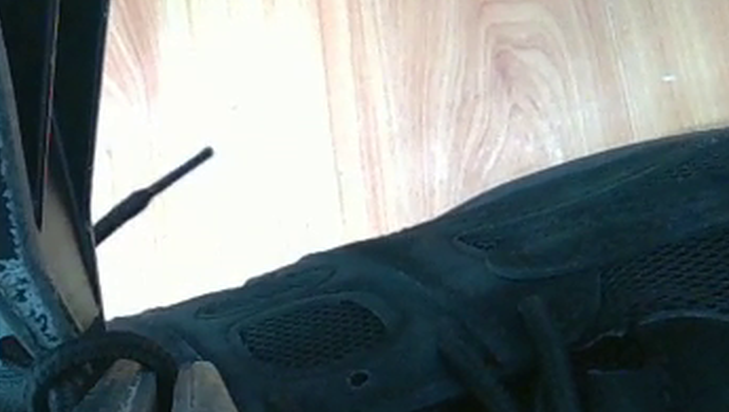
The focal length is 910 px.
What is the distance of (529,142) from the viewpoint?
9.38 inches

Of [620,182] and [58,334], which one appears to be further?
[620,182]

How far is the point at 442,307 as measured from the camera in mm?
161

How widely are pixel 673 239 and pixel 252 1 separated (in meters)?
0.184

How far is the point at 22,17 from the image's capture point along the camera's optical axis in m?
0.116

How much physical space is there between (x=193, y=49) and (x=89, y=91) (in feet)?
0.576

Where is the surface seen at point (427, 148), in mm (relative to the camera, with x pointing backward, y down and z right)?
(-254, -15, 16)

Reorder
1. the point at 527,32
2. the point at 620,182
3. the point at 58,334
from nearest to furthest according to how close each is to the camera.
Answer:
1. the point at 58,334
2. the point at 620,182
3. the point at 527,32

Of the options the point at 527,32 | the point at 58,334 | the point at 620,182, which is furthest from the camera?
the point at 527,32

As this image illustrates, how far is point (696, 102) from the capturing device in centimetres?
21.8

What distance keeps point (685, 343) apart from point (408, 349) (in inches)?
1.68

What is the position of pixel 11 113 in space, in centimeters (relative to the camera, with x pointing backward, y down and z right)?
(-9.3, -1.0, -3.8)

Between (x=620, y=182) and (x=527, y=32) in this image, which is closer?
(x=620, y=182)

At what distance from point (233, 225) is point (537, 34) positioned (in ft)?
0.358

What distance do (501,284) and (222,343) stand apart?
0.054 m

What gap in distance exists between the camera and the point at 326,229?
0.269 meters

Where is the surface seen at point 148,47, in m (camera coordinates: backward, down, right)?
(-0.325, -0.057, -0.078)

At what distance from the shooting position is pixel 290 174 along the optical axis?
279 millimetres

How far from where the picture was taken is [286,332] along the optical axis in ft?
0.564

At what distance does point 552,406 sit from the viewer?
5.54 inches

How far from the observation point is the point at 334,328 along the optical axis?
17.0 centimetres
